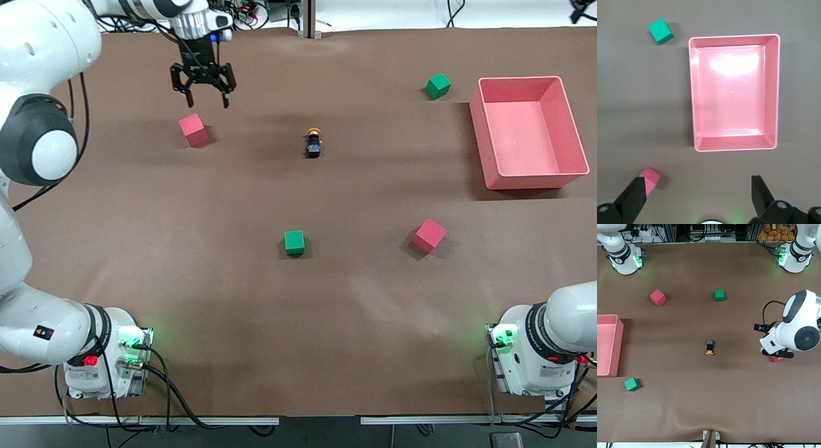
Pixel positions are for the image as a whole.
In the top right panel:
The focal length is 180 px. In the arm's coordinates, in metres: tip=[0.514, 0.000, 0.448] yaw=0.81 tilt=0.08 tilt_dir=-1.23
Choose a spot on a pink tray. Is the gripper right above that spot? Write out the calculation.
Pink tray: pixel (772, 93)
Going straight down, the gripper lands at: (710, 105)
Error right in the image ≈ 0.187 m
Error up in the image ≈ 0.043 m
Image right, in the arm's axes = (cos(yaw), sin(yaw)) = (cos(0.81), sin(0.81)) = (0.689, 0.724)
Image up, in the arm's axes = (-sin(yaw), cos(yaw)) = (-0.724, 0.689)
Move = error right · image right + error up · image up = 0.187 · (0.689, 0.724) + 0.043 · (-0.724, 0.689) = (0.098, 0.165) m
Goal = tip + move = (0.514, 0.000) + (0.098, 0.165) = (0.612, 0.165) m
Length of the move = √(0.098² + 0.165²) = 0.192 m
Lined up (within 0.02 m)? 0.192 ≥ 0.02, so no
